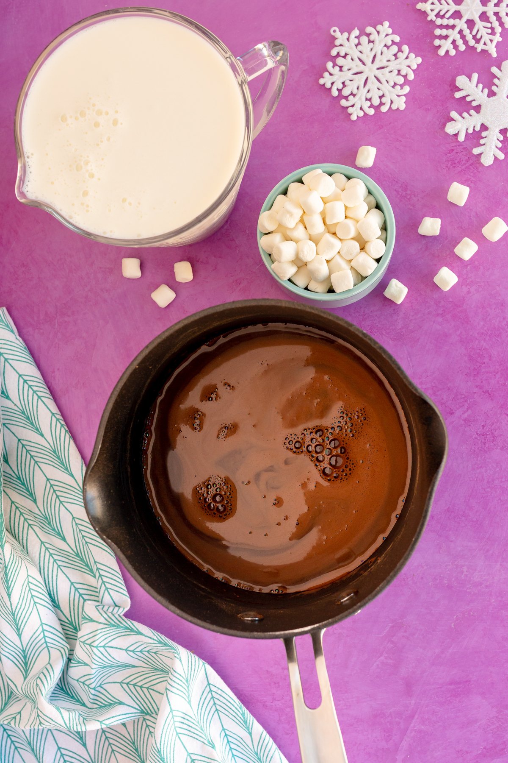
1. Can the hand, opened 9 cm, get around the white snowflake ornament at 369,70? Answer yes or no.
Yes.
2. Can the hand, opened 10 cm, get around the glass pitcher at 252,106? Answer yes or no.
No.
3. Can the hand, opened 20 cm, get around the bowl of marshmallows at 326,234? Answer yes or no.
Yes.
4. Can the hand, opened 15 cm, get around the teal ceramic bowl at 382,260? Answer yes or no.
Yes.
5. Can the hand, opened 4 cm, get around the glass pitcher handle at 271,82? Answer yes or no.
Yes.
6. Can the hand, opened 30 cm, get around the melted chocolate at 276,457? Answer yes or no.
Yes.
